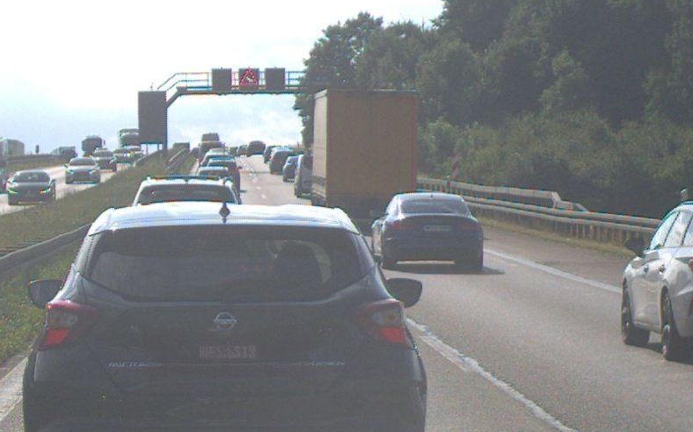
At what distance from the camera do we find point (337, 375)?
12.3 m

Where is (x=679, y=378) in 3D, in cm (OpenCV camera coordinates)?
(279, 135, 2512)

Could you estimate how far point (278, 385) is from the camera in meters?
12.2

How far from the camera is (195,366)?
40.3 ft

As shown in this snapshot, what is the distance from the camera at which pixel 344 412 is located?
12.3 meters

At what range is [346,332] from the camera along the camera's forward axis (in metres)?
12.4

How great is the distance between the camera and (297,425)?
40.2ft

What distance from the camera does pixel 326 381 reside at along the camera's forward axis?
485 inches

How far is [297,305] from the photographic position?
12.3 metres

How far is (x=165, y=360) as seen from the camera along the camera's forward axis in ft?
40.3
